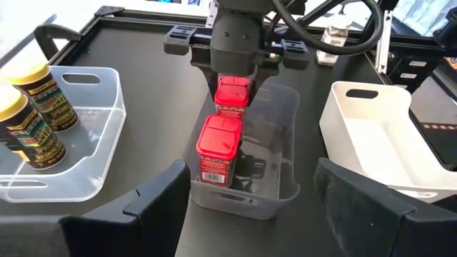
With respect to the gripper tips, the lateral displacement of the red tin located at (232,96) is 0.9 centimetres to the left.
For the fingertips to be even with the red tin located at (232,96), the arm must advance 21.5 centimetres.
